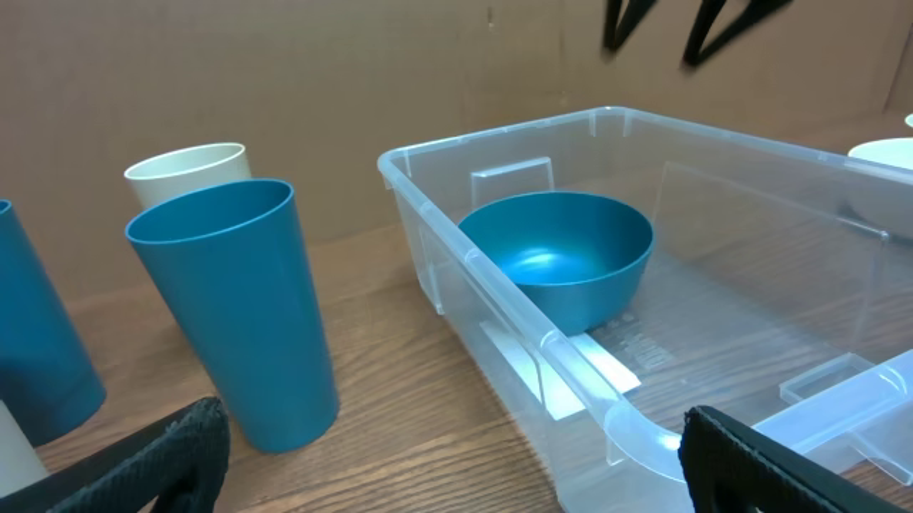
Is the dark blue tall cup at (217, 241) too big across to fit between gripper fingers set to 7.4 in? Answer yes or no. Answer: no
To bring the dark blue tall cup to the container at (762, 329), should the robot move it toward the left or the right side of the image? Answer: right
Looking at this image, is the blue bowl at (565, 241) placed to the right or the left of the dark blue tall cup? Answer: right
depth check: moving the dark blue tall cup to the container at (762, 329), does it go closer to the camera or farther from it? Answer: farther
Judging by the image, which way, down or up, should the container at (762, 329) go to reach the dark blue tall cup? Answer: up
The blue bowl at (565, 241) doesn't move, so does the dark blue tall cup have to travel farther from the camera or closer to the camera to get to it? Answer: farther
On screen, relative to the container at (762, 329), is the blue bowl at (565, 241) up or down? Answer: up
